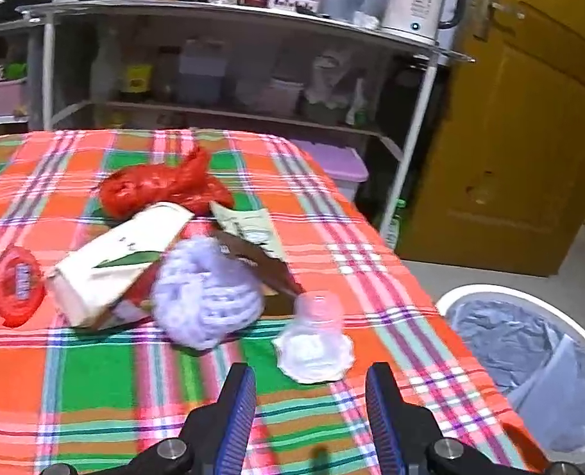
how far away is point (260, 184) from the camera in this shot
[inches]
16.9 inches or so.

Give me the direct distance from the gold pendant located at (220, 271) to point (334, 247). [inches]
There isn't a gold pendant in this view.

How far does the bin located at (530, 355) lie from the point of view of this shot? [inches]
Roughly 16.5 inches.

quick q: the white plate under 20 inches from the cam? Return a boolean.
This photo doesn't show any white plate.

At which pixel can you see a red plastic bag, and how far away, in inches?
(165, 191), 12.4 inches

So how far away from us is the brown wrapper in this picture? [inches]
It's 8.4 inches away.

